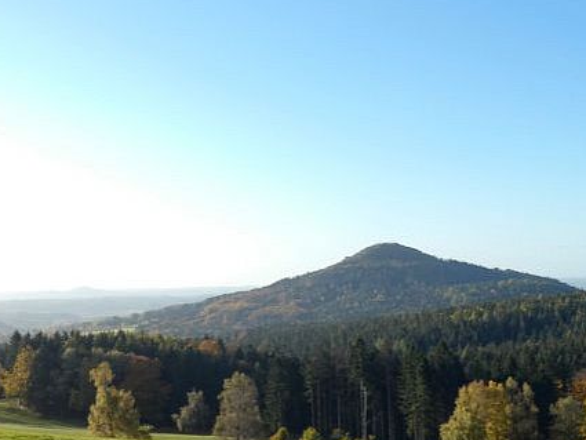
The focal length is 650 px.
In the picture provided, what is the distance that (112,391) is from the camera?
7526 centimetres

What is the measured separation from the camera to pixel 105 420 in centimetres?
7321

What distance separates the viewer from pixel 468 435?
7617 cm

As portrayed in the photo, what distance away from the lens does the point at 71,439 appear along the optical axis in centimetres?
4532
